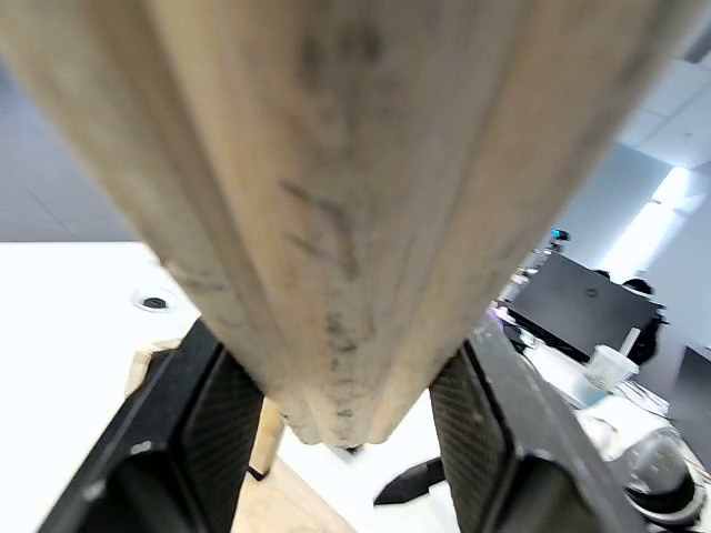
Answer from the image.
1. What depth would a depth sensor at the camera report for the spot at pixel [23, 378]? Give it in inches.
The camera is 10.7 inches from the spot at pixel [23, 378].
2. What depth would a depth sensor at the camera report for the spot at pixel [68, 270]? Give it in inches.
The camera is 15.8 inches from the spot at pixel [68, 270].
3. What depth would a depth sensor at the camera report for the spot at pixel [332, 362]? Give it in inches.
The camera is 2.5 inches from the spot at pixel [332, 362].
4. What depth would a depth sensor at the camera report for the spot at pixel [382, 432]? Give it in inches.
The camera is 4.2 inches from the spot at pixel [382, 432].
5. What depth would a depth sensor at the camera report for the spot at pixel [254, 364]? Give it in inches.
The camera is 2.6 inches from the spot at pixel [254, 364].
